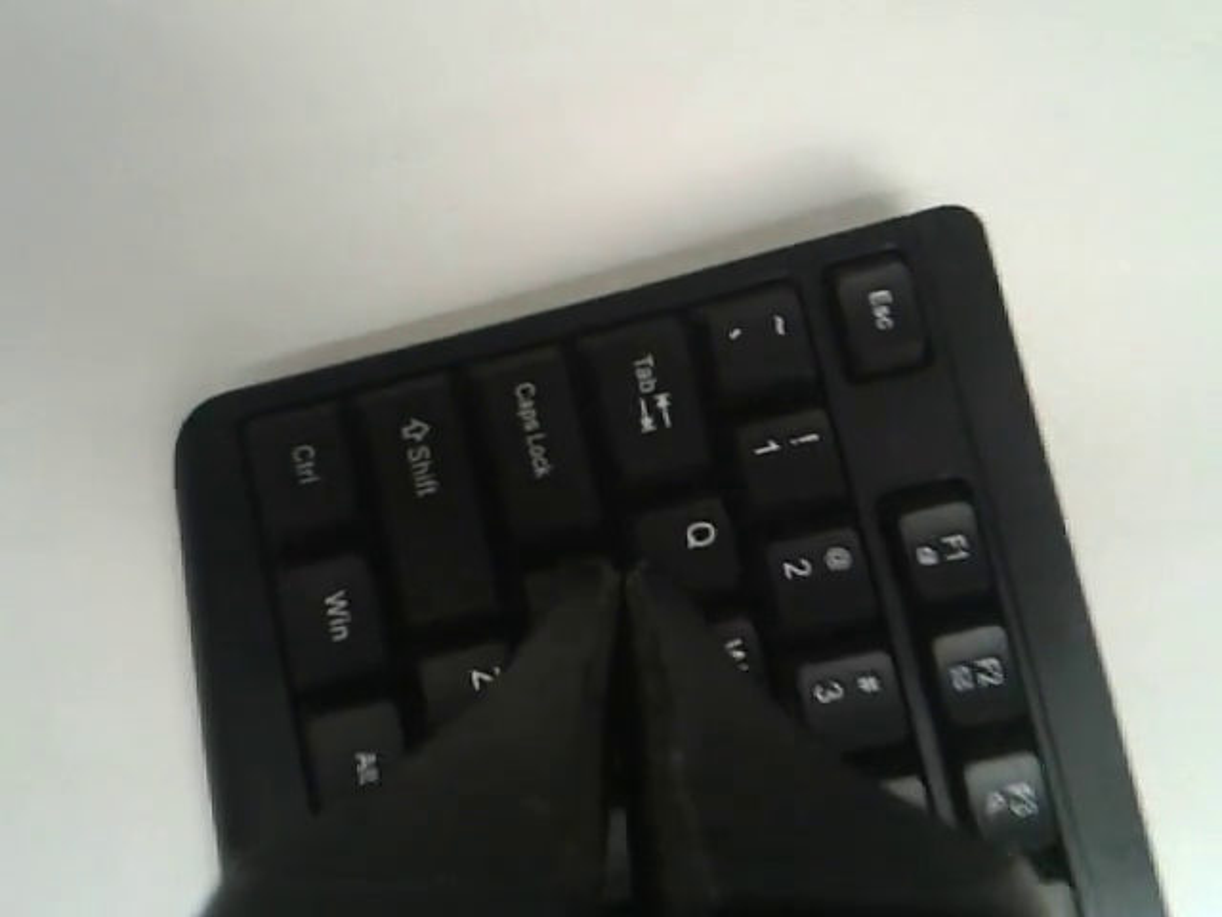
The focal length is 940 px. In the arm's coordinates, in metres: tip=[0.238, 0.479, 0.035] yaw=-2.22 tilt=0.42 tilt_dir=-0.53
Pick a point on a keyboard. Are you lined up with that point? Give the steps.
Keyboard: pixel (795, 425)
Where the gripper would land: (627, 627)
Error right in the picture ≈ 0.026 m
Error up in the picture ≈ 0.035 m
Picture right, in the arm's axes = (cos(yaw), sin(yaw)) = (cos(-2.22), sin(-2.22)) = (-0.605, -0.797)
Picture up, in the arm's axes = (-sin(yaw), cos(yaw)) = (0.797, -0.605)
Move = error right × picture right + error up × picture up = 0.026 × (-0.605, -0.797) + 0.035 × (0.797, -0.605) = (0.012, -0.042) m
Goal = tip + move = (0.238, 0.479) + (0.012, -0.042) = (0.250, 0.437) m
Length of the move = √(0.012² + (-0.042)²) = 0.044 m
Lined up (within 0.02 m)? 0.044 ≥ 0.02, so no
